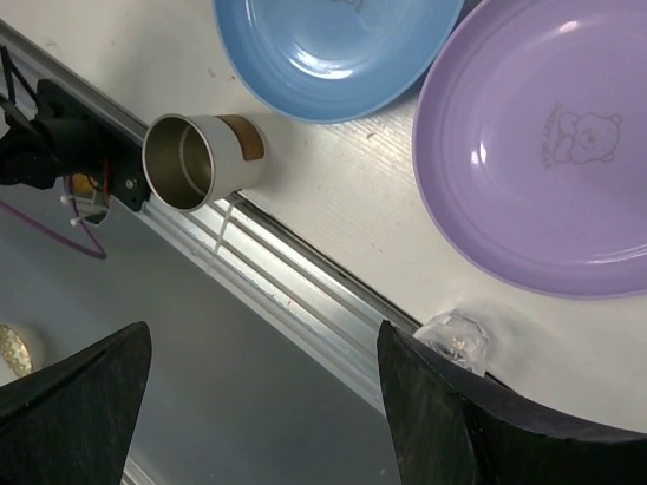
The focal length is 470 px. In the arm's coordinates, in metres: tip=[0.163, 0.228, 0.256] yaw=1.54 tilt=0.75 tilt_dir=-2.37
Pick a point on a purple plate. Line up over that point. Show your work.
Purple plate: at (530, 132)
Spot straight below the gripper: (459, 198)
Gap right in the image: about 0.037 m
Gap up in the image: about 0.046 m
Image right, in the arm's axes = (cos(yaw), sin(yaw)) = (cos(1.54), sin(1.54)) = (0.031, 1.000)
Image up, in the arm's axes = (-sin(yaw), cos(yaw)) = (-1.000, 0.031)
Move = gap right * image right + gap up * image up = 0.037 * (0.031, 1.000) + 0.046 * (-1.000, 0.031) = (-0.045, 0.038) m
New position = tip + move = (0.163, 0.228) + (-0.045, 0.038) = (0.118, 0.266) m
Length of the move = sqrt((-0.045)^2 + 0.038^2) = 0.059 m
Lined up before moving (within 0.02 m)? 0.059 >= 0.02, so no
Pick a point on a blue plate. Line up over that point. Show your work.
Blue plate: at (325, 58)
Spot straight below the gripper: (459, 198)
Gap right in the image: about -0.115 m
Gap up in the image: about 0.095 m
Image right, in the arm's axes = (cos(yaw), sin(yaw)) = (cos(1.54), sin(1.54)) = (0.031, 1.000)
Image up, in the arm's axes = (-sin(yaw), cos(yaw)) = (-1.000, 0.031)
Move = gap right * image right + gap up * image up = -0.115 * (0.031, 1.000) + 0.095 * (-1.000, 0.031) = (-0.099, -0.112) m
New position = tip + move = (0.163, 0.228) + (-0.099, -0.112) = (0.064, 0.116) m
Length of the move = sqrt((-0.099)^2 + (-0.112)^2) = 0.149 m
Lined up before moving (within 0.02 m)? 0.149 >= 0.02, so no
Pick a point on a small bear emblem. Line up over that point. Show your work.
Small bear emblem: at (588, 138)
Spot straight below the gripper: (459, 198)
Gap right in the image: about 0.070 m
Gap up in the image: about 0.044 m
Image right, in the arm's axes = (cos(yaw), sin(yaw)) = (cos(1.54), sin(1.54)) = (0.031, 1.000)
Image up, in the arm's axes = (-sin(yaw), cos(yaw)) = (-1.000, 0.031)
Move = gap right * image right + gap up * image up = 0.070 * (0.031, 1.000) + 0.044 * (-1.000, 0.031) = (-0.042, 0.071) m
New position = tip + move = (0.163, 0.228) + (-0.042, 0.071) = (0.121, 0.299) m
Length of the move = sqrt((-0.042)^2 + 0.071^2) = 0.082 m
Lined up before moving (within 0.02 m)? 0.082 >= 0.02, so no
